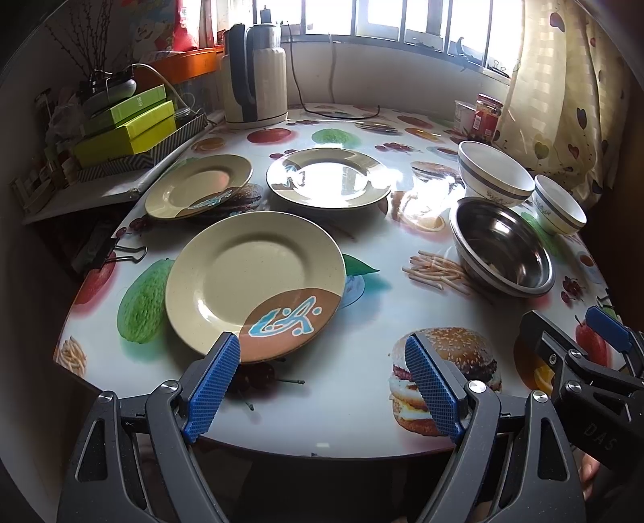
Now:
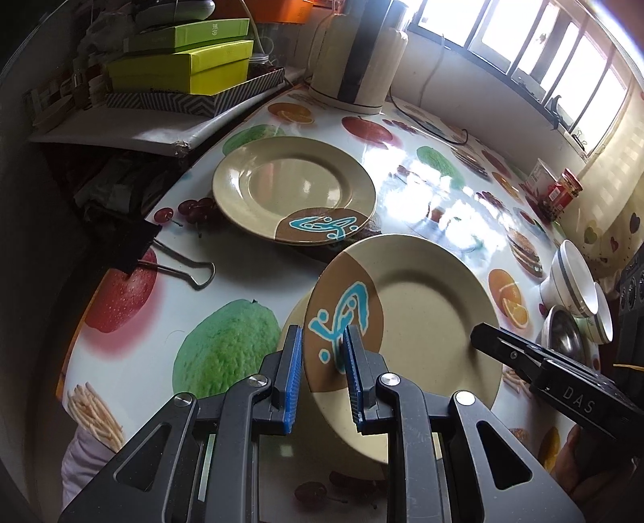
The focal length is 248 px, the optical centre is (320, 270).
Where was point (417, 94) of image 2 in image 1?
[327, 93]
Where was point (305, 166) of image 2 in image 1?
[207, 174]
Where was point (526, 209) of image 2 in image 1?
[446, 145]
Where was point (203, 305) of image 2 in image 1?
[139, 269]
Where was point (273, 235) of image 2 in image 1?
[175, 215]
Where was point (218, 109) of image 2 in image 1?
[155, 159]
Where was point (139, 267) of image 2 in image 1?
[106, 263]
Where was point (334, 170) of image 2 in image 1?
[225, 169]
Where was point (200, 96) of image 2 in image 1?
[140, 154]
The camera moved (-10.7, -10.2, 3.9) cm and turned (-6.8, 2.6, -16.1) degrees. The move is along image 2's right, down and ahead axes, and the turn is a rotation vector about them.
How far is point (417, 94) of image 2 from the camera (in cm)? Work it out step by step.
Same point in image 1: (327, 93)
Lens distortion: too large to triangulate
Depth: about 50.2 cm
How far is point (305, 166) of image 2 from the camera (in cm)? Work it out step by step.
Same point in image 1: (207, 174)
Lens distortion: too large to triangulate
Depth: about 23.7 cm
